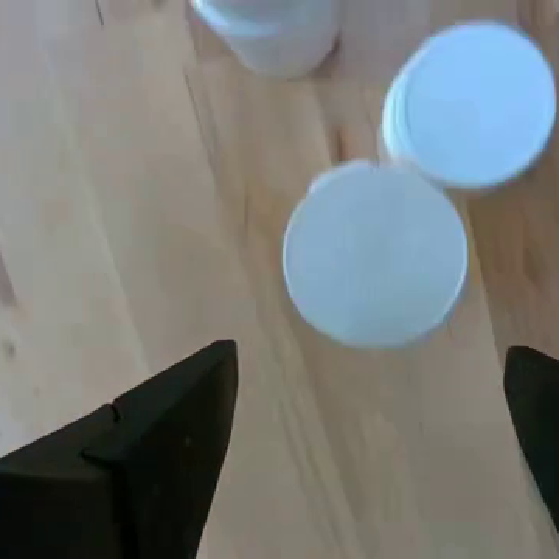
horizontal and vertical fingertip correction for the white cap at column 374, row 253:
0.0 cm to the left, 2.1 cm up
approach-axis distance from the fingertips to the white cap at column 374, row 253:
2.0 cm
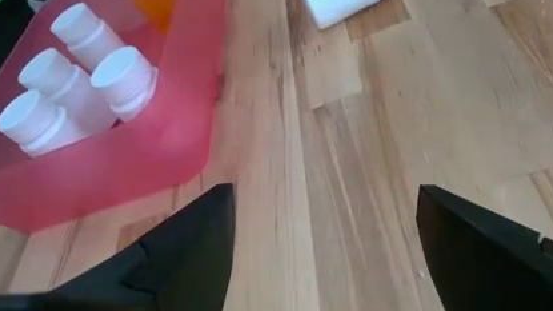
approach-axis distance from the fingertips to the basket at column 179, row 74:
17.4 cm
